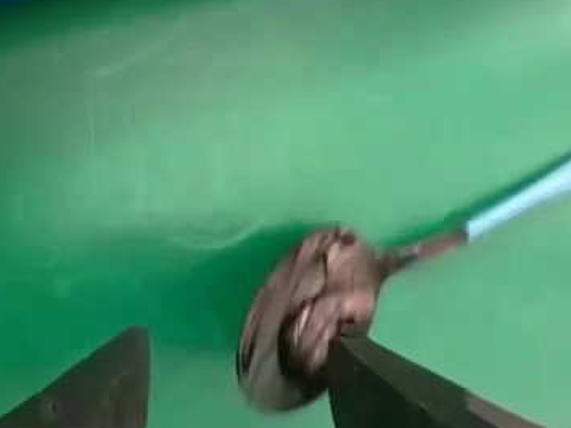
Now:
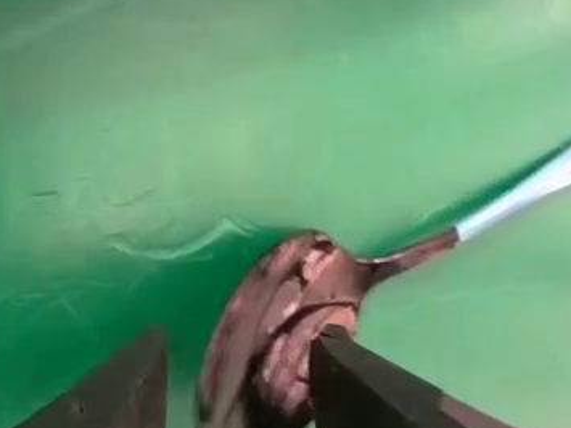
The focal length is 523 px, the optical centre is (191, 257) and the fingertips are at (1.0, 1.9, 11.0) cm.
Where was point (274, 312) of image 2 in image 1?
[302, 291]
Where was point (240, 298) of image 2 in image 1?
[273, 278]
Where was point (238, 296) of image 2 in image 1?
[271, 277]
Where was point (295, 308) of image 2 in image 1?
[319, 289]
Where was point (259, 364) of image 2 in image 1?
[290, 326]
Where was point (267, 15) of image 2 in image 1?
[301, 45]
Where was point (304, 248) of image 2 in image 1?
[327, 242]
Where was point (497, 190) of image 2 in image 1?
[507, 192]
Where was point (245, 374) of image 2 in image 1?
[277, 334]
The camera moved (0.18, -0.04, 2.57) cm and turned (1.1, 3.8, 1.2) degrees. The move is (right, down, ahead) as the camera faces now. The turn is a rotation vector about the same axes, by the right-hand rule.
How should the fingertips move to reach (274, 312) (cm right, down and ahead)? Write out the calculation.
In image 1: (302, 291)
Lens distortion: small
Without the rotation = (302, 291) rotated by (-1.1, -3.8, -1.2) degrees = (267, 299)
Disparity in y = 299 − 312 = -13 px
Pixels from centre = 299 − 257 = 42 px
Depth = (focal length × move down − pixels from centre × move ahead) ÷ disparity = (523 × (-0.04) − 42 × 2.57) ÷ (-13) = (-20.92 − 107.94) ÷ (-13) = -128.86 ÷ (-13) = 9.9 cm
Right of the camera = (x − centre x) × depth ÷ focal length = (274 − 191) × 9.9 ÷ 523 = 1.6 cm
Down from the camera = (y − centre y) × depth ÷ focal length = (312 − 257) × 9.9 ÷ 523 = 1.0 cm
From the fingertips = (right, down, depth) − fingertips = (1.6, 1.0, 9.9) − (1.0, 1.9, 11.0) = (0.6, -0.9, -1.1) cm
Is that point where the fingertips would close? maybe
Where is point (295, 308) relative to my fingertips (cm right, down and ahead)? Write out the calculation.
In image 1: (319, 289)
Lens distortion: small
Without the rotation = (319, 289) rotated by (-1.1, -3.8, -1.2) degrees = (284, 296)
Disparity in y = 296 − 308 = -12 px
Pixels from centre = 296 − 257 = 39 px
Depth = (focal length × move down − pixels from centre × move ahead) ÷ disparity = (523 × (-0.04) − 39 × 2.57) ÷ (-12) = (-20.92 − 100.23) ÷ (-12) = -121.15 ÷ (-12) = 10.1 cm
Right of the camera = (x − centre x) × depth ÷ focal length = (295 − 191) × 10.1 ÷ 523 = 2.0 cm
Down from the camera = (y − centre y) × depth ÷ focal length = (308 − 257) × 10.1 ÷ 523 = 1.0 cm
From the fingertips = (right, down, depth) − fingertips = (2.0, 1.0, 10.1) − (1.0, 1.9, 11.0) = (1.0, -0.9, -0.9) cm
Is that point where the fingertips would close? maybe
